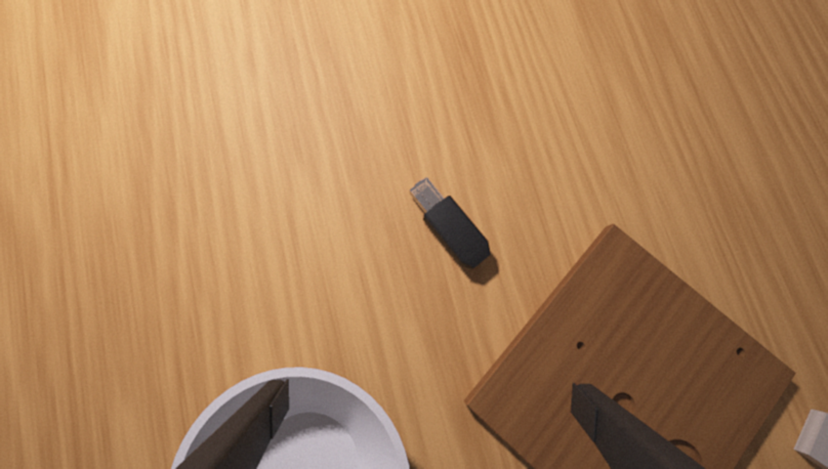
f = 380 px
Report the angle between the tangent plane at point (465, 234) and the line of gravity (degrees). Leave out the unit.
90
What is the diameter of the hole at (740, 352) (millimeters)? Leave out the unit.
4
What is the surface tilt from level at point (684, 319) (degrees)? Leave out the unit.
0
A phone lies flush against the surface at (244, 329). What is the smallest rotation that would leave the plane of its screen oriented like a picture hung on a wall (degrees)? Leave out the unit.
90
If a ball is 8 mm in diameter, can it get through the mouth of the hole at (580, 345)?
no
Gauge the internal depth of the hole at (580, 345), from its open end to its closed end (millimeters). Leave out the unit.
4
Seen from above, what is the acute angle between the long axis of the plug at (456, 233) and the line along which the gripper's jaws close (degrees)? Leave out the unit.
51
